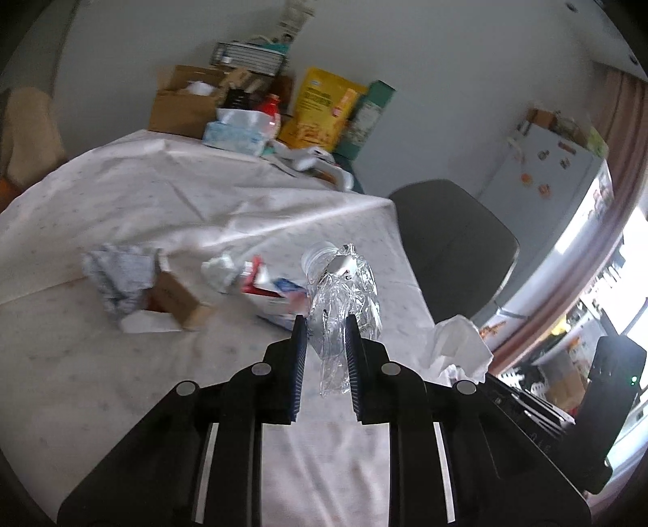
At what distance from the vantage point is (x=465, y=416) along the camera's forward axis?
0.05 m

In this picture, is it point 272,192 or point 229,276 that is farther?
point 272,192

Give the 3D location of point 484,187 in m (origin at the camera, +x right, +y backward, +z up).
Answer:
(0.860, -1.093, 0.386)

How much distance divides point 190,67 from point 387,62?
745mm

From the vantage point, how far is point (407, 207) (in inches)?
30.23

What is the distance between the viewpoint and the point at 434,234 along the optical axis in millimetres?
727

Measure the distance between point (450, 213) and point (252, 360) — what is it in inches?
28.83

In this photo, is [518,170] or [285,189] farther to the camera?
[518,170]

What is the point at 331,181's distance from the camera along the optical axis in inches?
23.46

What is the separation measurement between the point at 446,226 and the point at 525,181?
0.62m

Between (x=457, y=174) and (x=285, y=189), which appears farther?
(x=457, y=174)

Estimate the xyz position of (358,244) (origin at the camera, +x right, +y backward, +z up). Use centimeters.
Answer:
(5.9, -42.8, 2.6)

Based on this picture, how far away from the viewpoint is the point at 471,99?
2.700 ft

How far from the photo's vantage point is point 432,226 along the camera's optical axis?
0.73 metres

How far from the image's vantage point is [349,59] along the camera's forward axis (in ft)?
2.45

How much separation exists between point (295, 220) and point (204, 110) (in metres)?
0.38

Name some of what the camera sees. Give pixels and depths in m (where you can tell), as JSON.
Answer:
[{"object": "small open cardboard box", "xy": [174, 300], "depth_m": 0.168}, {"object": "yellow bag", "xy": [324, 110], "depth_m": 0.698}, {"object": "tissue pack", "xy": [235, 130], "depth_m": 0.479}, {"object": "white tablecloth", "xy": [122, 203], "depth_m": 0.249}, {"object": "crushed clear plastic bottle", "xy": [344, 292]}]

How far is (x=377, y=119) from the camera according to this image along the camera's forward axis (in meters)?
0.86
